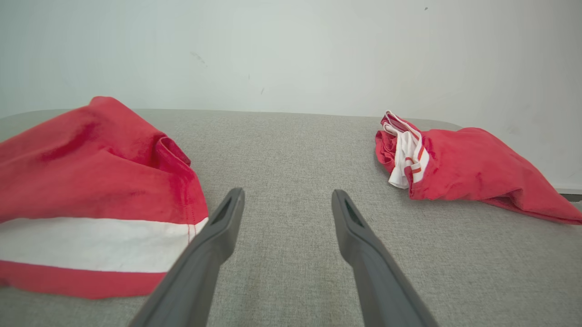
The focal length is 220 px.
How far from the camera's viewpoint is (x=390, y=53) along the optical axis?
0.548m

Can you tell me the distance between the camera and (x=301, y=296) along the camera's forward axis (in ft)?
0.520

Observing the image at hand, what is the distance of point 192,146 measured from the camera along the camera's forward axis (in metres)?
0.307

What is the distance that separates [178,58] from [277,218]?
580 millimetres

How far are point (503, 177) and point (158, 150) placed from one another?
1.065 ft

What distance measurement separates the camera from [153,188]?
17.6cm

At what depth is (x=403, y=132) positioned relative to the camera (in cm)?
29.2

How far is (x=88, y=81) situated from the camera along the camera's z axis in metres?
0.637

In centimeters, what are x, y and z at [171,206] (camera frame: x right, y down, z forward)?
(-9.6, 3.5, 17.9)

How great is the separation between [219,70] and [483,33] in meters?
0.660

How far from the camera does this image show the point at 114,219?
6.42 inches

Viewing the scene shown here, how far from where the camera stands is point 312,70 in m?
0.584

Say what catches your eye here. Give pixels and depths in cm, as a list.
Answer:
- bare grey cushion (291,149): 30.4 cm

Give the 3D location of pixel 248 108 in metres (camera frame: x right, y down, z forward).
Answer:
(-0.120, -0.161, 0.654)

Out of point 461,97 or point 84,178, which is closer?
point 84,178

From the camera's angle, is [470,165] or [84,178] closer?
[84,178]

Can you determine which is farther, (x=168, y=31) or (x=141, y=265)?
(x=168, y=31)

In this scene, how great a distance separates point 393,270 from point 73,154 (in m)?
0.229
